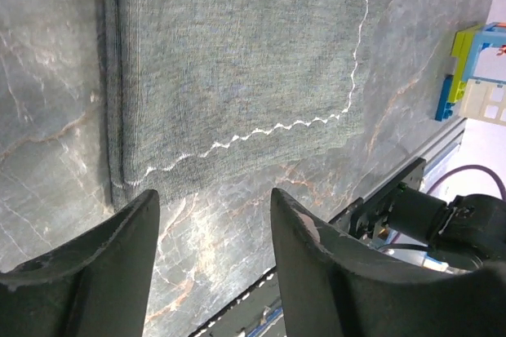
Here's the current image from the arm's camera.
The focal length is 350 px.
Operator: how much further forward from fingertips to the cloth at (233, 28)
A: 0.067 m
B: 0.107 m
Robot: B
Operator: I need to line up with the cloth at (233, 28). How far sideways (m)?
Robot: Right: 0.012 m.
